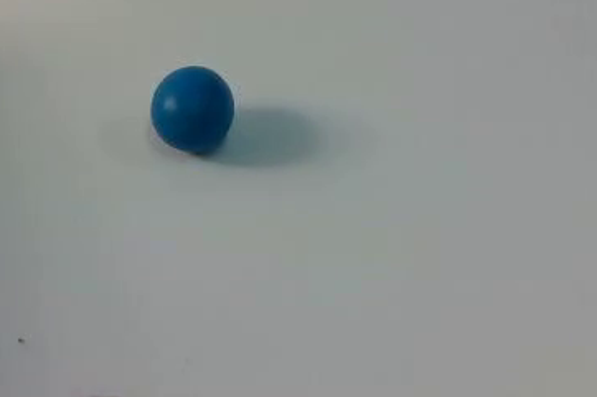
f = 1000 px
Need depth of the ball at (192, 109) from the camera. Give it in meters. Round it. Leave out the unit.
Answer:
0.50
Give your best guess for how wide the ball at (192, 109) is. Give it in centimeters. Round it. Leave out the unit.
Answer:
4
